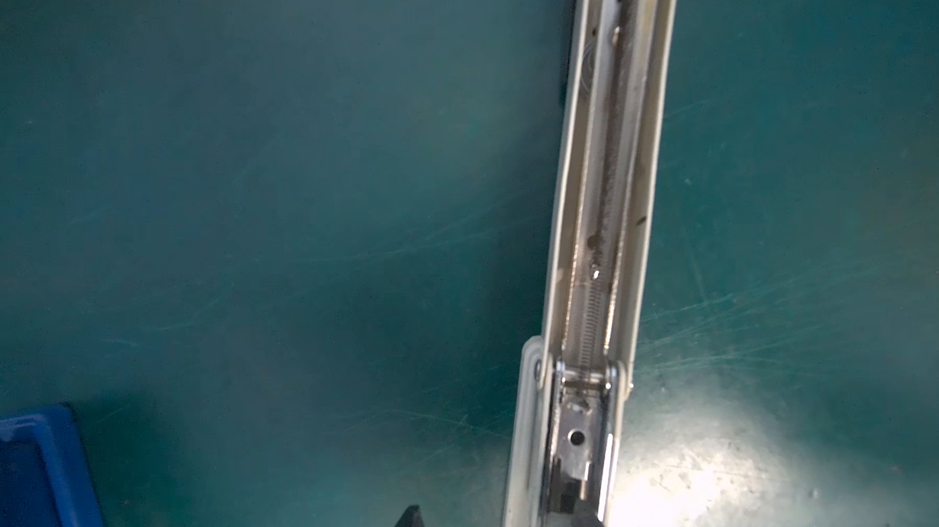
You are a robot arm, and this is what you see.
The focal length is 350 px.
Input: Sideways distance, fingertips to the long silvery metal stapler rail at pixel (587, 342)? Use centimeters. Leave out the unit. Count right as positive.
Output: 2.6
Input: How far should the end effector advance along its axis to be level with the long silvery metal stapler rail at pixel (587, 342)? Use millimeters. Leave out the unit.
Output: 20
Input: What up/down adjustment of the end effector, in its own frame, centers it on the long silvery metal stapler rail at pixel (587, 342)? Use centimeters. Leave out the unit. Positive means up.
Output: 3.7
